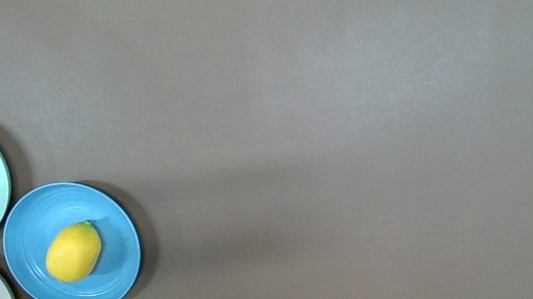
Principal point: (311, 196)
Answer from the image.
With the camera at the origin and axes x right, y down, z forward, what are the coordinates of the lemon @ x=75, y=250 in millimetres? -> [-319, 74, 537]
